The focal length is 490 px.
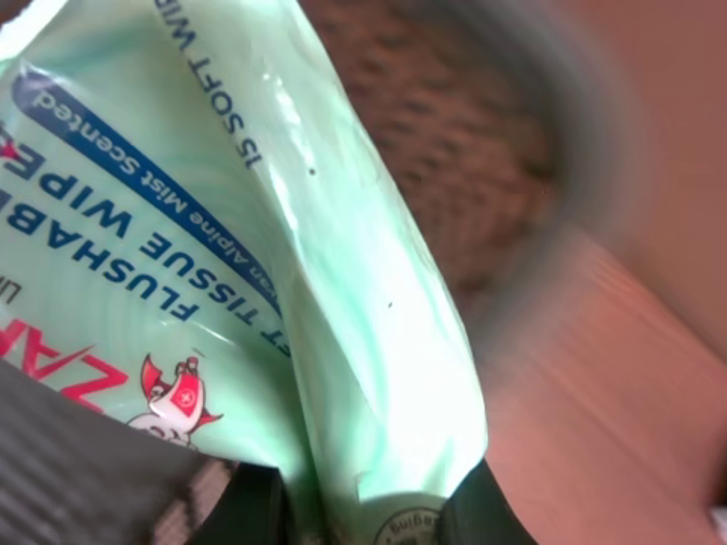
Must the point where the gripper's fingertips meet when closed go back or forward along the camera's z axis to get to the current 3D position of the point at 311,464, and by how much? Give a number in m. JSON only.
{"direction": "back", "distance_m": 0.020}

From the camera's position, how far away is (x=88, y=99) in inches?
2.82

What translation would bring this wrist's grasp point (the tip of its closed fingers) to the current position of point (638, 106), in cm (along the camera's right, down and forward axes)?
(25.1, -18.4, 35.3)

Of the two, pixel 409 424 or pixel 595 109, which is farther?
pixel 595 109

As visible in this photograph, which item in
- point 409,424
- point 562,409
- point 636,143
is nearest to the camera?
point 409,424

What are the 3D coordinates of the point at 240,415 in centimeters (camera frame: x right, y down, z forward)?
(-1.8, 2.1, 7.3)

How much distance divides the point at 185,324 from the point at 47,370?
0.077 ft

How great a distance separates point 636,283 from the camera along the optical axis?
1.871ft

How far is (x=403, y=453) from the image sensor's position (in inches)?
2.69

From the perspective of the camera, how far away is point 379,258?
7.2 centimetres

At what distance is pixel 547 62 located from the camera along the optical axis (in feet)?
1.558

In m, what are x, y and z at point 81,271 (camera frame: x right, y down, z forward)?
(-0.042, 0.000, 0.071)

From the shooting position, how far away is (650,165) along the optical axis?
0.479m

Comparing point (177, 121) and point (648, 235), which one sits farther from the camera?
point (648, 235)

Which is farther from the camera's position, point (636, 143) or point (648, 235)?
point (648, 235)

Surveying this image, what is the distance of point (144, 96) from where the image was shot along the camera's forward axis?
73 millimetres

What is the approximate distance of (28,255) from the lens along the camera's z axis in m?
0.071

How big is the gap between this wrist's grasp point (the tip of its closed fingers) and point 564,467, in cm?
47.6

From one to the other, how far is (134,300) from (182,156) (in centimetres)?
2.3

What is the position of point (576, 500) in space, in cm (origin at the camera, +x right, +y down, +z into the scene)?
(21.1, 22.6, 49.0)

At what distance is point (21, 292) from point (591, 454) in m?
0.551

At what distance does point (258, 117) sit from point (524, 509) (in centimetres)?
50.3

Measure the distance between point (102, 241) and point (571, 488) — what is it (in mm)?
534

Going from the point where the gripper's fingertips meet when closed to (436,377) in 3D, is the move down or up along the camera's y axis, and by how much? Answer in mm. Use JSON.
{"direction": "up", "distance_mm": 19}

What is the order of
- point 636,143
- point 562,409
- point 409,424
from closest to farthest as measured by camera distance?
point 409,424 < point 636,143 < point 562,409

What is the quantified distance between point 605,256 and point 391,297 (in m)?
0.562

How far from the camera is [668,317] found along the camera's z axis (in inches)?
22.56
